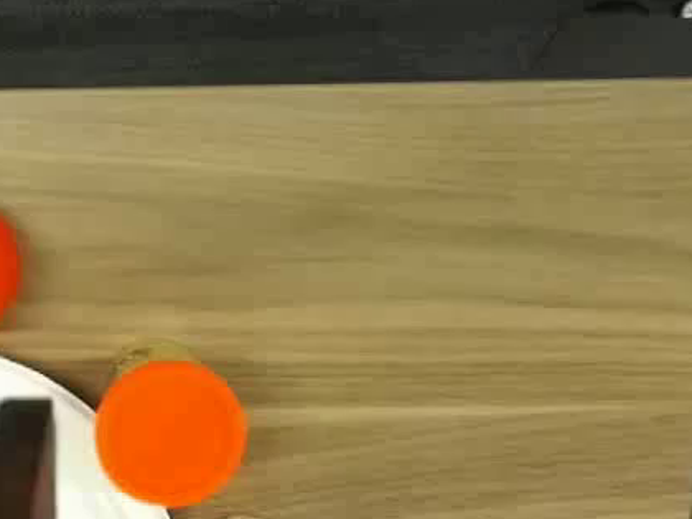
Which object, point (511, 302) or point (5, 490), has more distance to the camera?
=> point (511, 302)
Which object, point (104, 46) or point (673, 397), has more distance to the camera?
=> point (104, 46)
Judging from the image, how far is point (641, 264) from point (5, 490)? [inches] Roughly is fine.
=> 16 inches
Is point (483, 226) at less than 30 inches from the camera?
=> yes
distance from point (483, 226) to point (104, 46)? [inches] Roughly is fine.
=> 44 inches
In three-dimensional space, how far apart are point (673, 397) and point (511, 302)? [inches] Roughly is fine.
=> 3 inches
